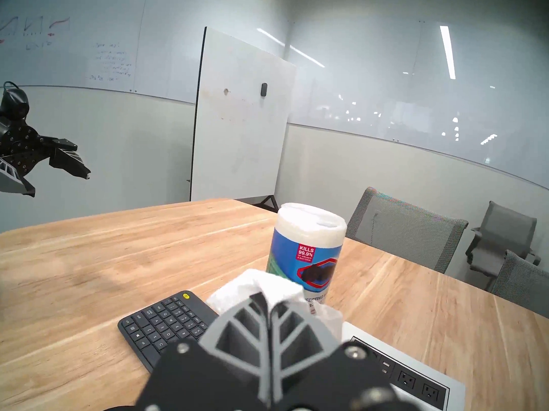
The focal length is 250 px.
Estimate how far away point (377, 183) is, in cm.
242.2
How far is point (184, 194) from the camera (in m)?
2.37
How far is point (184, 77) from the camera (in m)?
1.93
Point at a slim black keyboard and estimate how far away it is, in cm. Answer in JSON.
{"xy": [182, 316], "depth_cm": 39.0}
